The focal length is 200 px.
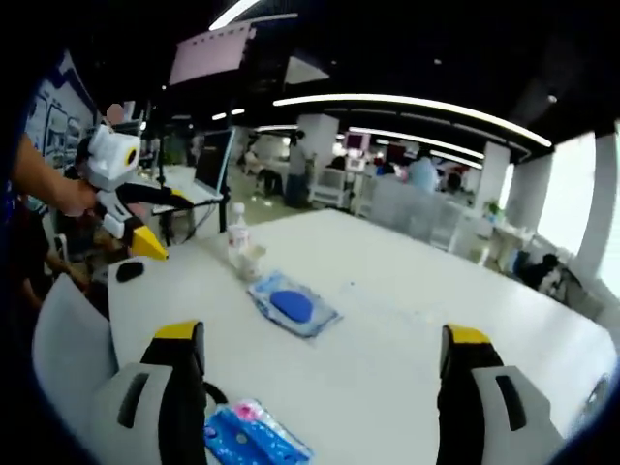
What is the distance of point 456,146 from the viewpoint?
14.329 ft

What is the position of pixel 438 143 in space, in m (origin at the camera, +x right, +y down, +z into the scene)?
(3.309, -2.560, 4.607)

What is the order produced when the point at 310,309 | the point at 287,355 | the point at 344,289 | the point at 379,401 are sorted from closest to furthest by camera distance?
1. the point at 379,401
2. the point at 287,355
3. the point at 310,309
4. the point at 344,289

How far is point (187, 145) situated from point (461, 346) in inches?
235.81

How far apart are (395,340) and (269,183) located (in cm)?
436.1

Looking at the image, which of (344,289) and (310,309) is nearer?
(310,309)

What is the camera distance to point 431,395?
241mm

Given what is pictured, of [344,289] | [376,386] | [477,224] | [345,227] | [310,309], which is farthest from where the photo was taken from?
[477,224]

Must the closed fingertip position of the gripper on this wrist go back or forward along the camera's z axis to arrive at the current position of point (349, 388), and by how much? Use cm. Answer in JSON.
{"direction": "forward", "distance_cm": 14.0}

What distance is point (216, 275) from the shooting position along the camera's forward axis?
1.635 feet

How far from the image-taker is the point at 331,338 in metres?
0.374

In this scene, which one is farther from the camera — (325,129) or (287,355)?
(325,129)

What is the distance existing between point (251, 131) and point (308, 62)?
152.81 inches

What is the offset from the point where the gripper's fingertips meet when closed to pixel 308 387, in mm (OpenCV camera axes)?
(-29, 188, 138)

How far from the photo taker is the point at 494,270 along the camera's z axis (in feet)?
8.764

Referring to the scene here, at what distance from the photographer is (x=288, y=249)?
0.705 metres

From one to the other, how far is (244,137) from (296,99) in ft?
6.732

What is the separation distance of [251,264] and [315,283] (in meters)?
0.178

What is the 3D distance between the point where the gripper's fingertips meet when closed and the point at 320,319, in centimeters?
30.5

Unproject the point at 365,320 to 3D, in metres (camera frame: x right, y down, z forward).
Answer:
(0.105, 0.192, 0.432)

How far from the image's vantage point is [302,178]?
363.8 cm

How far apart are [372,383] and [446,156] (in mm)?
6201

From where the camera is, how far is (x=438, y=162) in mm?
4775

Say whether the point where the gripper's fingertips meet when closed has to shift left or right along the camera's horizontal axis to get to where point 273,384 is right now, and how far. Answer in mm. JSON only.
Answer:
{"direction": "left", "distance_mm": 84}

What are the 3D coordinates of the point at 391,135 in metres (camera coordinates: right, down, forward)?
(2.074, -2.883, 5.122)

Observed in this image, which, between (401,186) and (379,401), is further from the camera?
(401,186)

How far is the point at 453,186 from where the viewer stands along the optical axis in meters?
4.603
